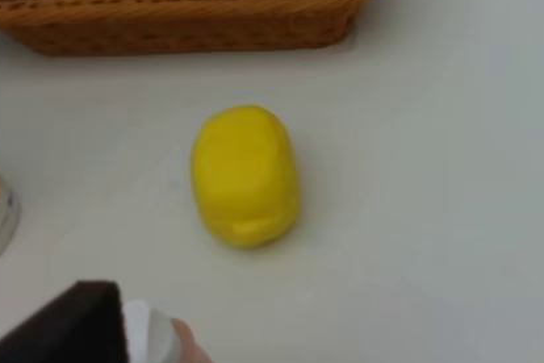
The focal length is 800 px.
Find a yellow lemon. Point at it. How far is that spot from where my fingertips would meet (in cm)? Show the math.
Where the fingertips would meet: at (399, 308), depth ≈ 12.0 cm
Yellow lemon: at (243, 174), depth ≈ 41.1 cm
Forward = object depth - fingertip depth = 41.1 - 12.0 = 29.1 cm
Right of the fingertips ≈ -7.4 cm
Down from the fingertips ≈ 0.4 cm
Straight-line distance = sqrt(forward^2 + right^2 + down^2) = sqrt(29.1^2 + (-7.4)^2 + 0.4^2) = 30.0 cm
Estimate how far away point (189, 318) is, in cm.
42.1
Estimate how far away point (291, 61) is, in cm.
54.3
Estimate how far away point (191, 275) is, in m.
0.439
